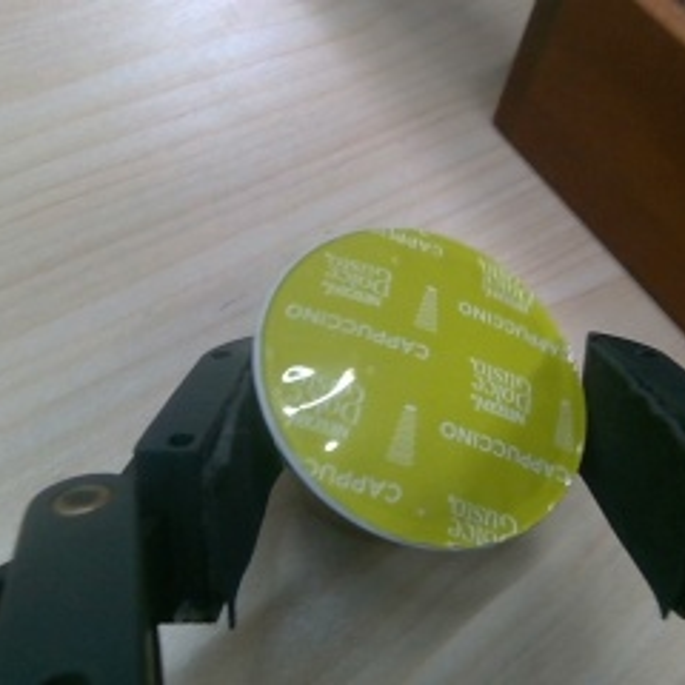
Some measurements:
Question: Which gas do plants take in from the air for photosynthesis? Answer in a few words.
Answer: Carbon dioxide gas

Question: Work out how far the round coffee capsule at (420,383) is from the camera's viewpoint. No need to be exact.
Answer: 9 centimetres

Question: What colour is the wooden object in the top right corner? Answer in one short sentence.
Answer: It is reddish-brown.

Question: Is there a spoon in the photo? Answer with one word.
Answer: No

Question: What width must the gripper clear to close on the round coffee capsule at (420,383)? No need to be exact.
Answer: 5 centimetres

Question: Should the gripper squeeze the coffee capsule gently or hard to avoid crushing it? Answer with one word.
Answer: Gently

